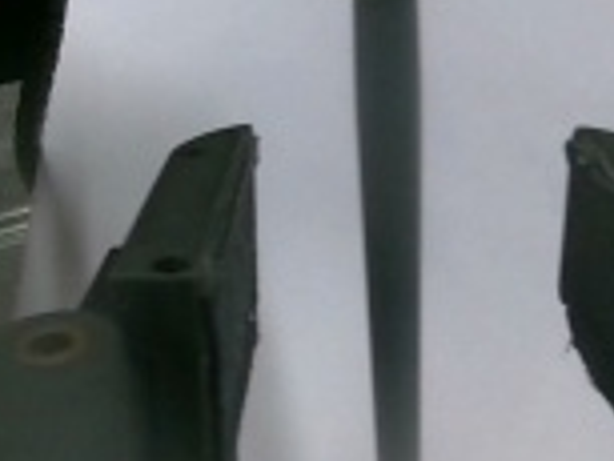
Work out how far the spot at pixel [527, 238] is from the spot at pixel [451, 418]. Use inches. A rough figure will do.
3
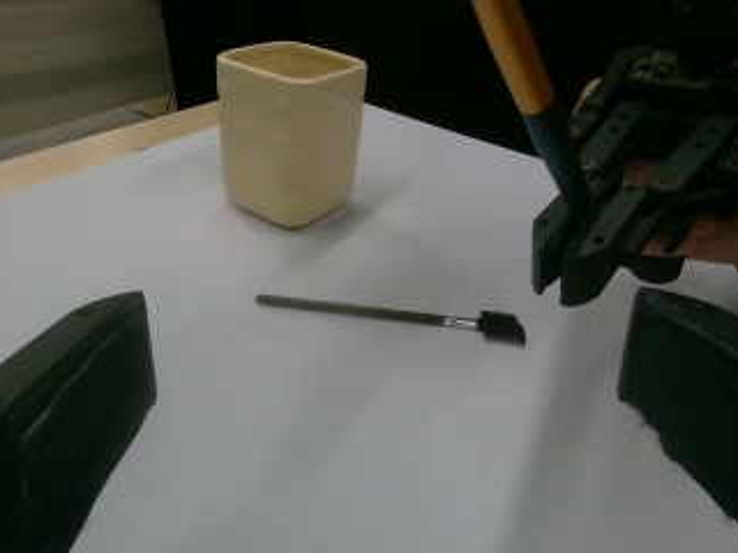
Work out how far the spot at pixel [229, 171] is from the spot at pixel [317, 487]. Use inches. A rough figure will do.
9
